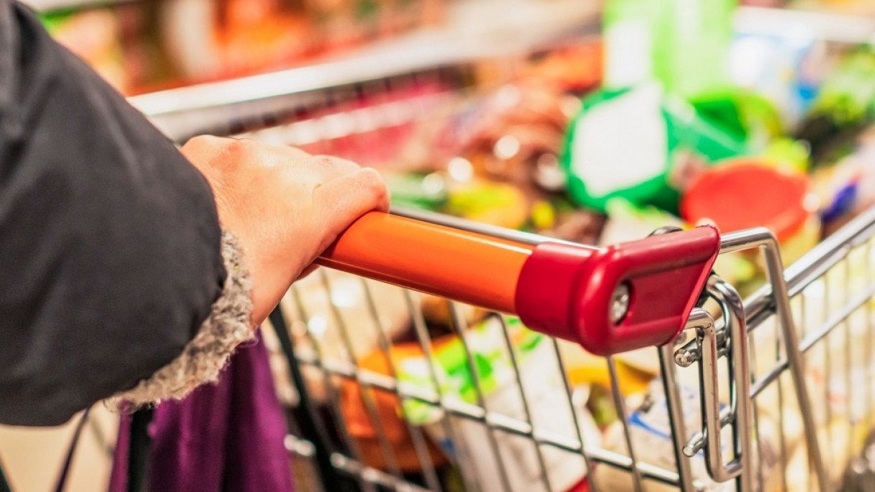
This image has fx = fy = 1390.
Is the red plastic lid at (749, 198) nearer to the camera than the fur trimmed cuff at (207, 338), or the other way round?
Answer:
The fur trimmed cuff is closest.
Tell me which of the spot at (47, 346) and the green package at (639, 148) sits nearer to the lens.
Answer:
Looks like the spot at (47, 346).
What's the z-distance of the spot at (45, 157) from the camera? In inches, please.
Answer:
Depth: 28.2 inches.
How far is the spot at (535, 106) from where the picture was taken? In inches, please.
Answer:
Roughly 58.2 inches.
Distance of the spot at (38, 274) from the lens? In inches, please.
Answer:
I'd say 28.4 inches.
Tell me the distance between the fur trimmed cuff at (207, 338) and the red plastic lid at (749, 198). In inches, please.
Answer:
Close to 24.7 inches.
